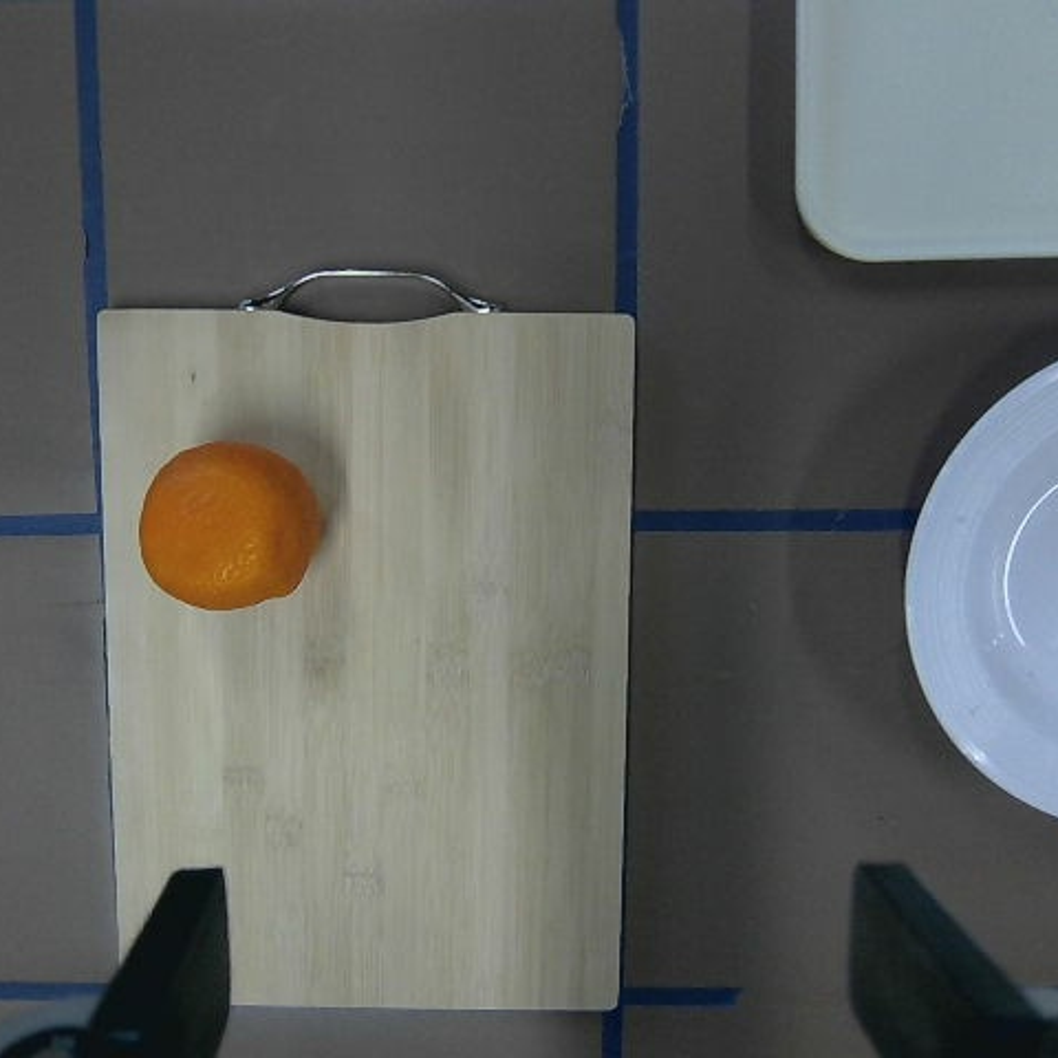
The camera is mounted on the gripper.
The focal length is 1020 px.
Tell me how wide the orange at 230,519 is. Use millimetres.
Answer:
about 69 millimetres
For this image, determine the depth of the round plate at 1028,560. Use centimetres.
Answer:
about 44.1 centimetres
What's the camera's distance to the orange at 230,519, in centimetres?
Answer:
about 38.2 centimetres
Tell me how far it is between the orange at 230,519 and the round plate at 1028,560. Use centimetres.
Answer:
about 33.8 centimetres
